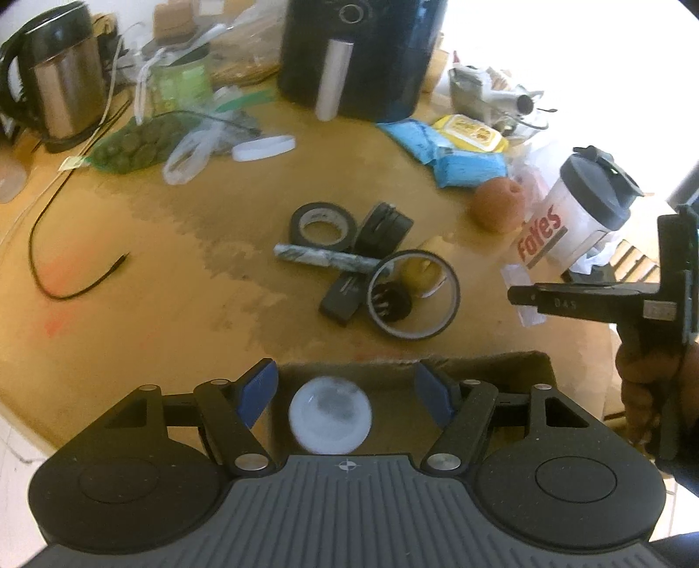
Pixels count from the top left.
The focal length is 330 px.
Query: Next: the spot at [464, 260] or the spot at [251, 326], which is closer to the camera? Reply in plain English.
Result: The spot at [251, 326], it seems.
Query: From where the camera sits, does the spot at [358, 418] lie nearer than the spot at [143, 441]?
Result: nope
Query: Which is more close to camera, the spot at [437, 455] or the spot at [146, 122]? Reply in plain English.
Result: The spot at [437, 455], it seems.
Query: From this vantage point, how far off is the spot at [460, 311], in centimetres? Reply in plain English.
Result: That's 34.1 centimeters.
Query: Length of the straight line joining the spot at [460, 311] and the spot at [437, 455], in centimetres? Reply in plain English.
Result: About 29.7 centimeters apart.
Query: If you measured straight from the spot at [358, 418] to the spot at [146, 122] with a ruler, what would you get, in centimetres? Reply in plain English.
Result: approx 45.5 centimeters
